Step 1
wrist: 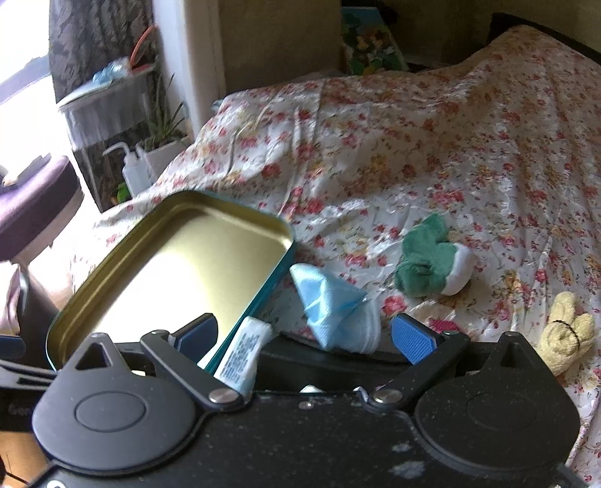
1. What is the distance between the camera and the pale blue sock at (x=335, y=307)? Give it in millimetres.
211 millimeters.
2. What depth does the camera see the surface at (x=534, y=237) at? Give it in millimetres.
About 304 millimeters from the camera.
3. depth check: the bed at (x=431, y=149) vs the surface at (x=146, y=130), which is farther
The farther one is the surface at (x=146, y=130).
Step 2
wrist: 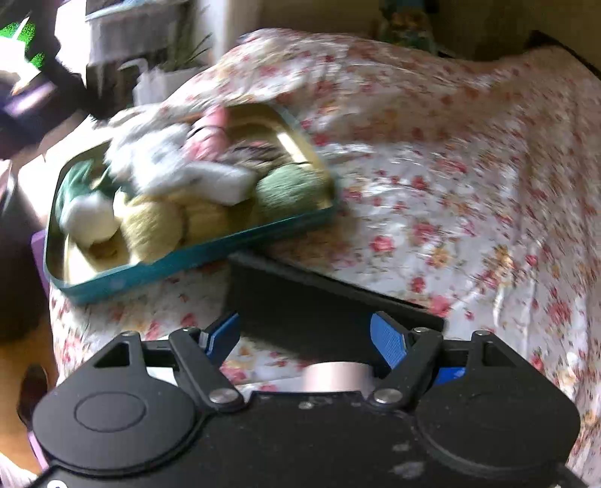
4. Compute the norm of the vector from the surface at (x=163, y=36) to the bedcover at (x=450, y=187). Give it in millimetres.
They're about 850 millimeters apart.
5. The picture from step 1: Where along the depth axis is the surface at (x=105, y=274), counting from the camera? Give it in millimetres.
Depth: 285 millimeters.
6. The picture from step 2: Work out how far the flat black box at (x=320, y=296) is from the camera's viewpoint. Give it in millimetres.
It's about 187 millimeters away.
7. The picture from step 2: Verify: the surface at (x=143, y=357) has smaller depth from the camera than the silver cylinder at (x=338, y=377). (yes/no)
yes
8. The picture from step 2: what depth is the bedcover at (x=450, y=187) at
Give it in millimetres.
Roughly 325 millimeters.
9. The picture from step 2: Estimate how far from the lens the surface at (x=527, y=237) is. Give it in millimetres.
Maybe 292 millimeters.
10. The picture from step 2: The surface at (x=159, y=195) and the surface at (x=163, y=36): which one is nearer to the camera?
Should be the surface at (x=159, y=195).
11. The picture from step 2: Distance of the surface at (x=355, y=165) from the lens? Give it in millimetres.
Looks like 327 millimeters.
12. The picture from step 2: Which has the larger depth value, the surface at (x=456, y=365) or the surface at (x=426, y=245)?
The surface at (x=426, y=245) is the more distant one.
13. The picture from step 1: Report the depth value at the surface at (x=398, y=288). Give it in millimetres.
Roughly 269 millimeters from the viewpoint.
